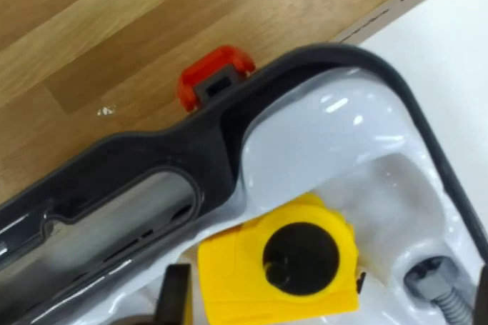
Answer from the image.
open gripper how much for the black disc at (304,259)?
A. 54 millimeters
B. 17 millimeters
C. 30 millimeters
C

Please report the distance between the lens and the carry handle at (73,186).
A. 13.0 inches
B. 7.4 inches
B

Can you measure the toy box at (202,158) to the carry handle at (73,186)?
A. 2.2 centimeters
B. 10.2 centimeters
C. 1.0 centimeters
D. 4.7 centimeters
D

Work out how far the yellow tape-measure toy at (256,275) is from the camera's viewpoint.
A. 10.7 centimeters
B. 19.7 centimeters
B

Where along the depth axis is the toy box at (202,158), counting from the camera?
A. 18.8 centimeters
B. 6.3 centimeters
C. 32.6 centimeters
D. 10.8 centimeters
A

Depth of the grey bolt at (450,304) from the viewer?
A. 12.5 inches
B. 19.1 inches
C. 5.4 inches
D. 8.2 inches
D

